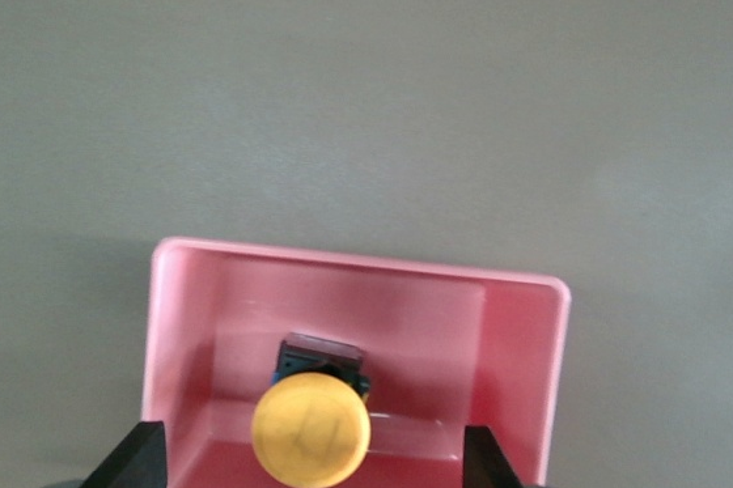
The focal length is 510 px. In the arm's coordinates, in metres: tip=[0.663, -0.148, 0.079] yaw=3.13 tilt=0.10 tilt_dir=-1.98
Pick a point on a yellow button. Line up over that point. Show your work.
Yellow button: at (312, 429)
Spot straight below the gripper: (319, 437)
Offset right in the picture ≈ -0.003 m
Offset up in the picture ≈ 0.003 m
Picture right, in the arm's axes = (cos(yaw), sin(yaw)) = (cos(3.13), sin(3.13)) = (-1.000, 0.012)
Picture up, in the arm's axes = (-sin(yaw), cos(yaw)) = (-0.012, -1.000)
Move = offset right × picture right + offset up × picture up = -0.003 × (-1.000, 0.012) + 0.003 × (-0.012, -1.000) = (0.003, -0.003) m
New position = tip + move = (0.663, -0.148) + (0.003, -0.003) = (0.666, -0.151) m
Distance to move = √(0.003² + (-0.003)²) = 0.004 m
Already lined up (within 0.02 m)? 0.004 < 0.02, so yes
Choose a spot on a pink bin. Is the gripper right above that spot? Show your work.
Pink bin: at (351, 259)
Spot straight below the gripper: (319, 437)
Offset right in the picture ≈ 0.011 m
Offset up in the picture ≈ 0.057 m
Picture right, in the arm's axes = (cos(yaw), sin(yaw)) = (cos(3.13), sin(3.13)) = (-1.000, 0.012)
Picture up, in the arm's axes = (-sin(yaw), cos(yaw)) = (-0.012, -1.000)
Move = offset right × picture right + offset up × picture up = 0.011 × (-1.000, 0.012) + 0.057 × (-0.012, -1.000) = (-0.012, -0.057) m
New position = tip + move = (0.663, -0.148) + (-0.012, -0.057) = (0.651, -0.205) m
Distance to move = √((-0.012)² + (-0.057)²) = 0.058 m
Lined up (within 0.02 m)? 0.058 ≥ 0.02, so no
